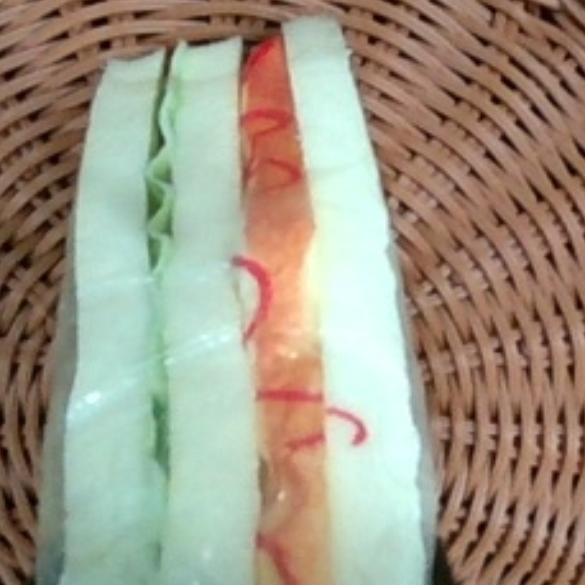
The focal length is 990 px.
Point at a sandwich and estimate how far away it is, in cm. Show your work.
Position in the image: (233, 392)
Endpoints: (47, 436), (429, 460)
Apparent span = √((429 - 47)² + (460 - 436)²) = 383 px
Physical span ≈ 5.2 cm
Depth = focal length · physical span / apparent span = 990 · 5.2 / 383 = 13.4 cm
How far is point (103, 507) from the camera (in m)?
0.126
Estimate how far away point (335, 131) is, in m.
0.160
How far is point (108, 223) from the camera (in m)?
0.152
